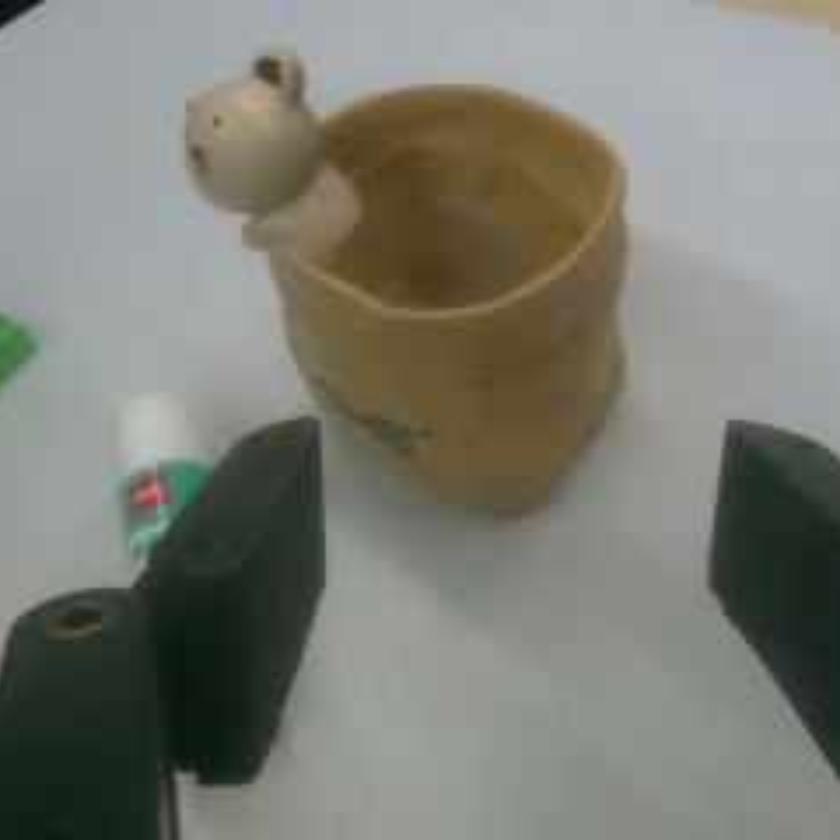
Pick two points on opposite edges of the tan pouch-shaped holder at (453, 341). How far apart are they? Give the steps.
True size: about 9.0 cm
Edges: (383, 465), (539, 105)
Size in the image = sqrt((539 - 383)^2 + (465 - 105)^2) = 392 px
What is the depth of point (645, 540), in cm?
18.6
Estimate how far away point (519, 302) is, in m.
0.13
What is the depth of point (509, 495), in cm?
18.6
